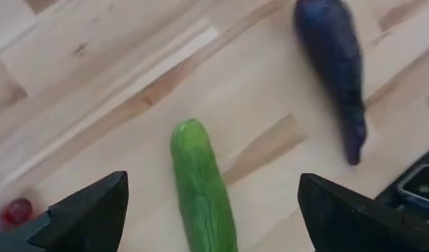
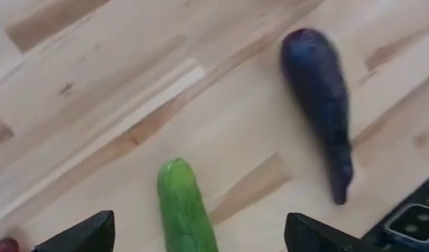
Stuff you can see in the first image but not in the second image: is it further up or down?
Down.
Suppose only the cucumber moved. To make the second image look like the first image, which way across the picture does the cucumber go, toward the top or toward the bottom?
Toward the top.
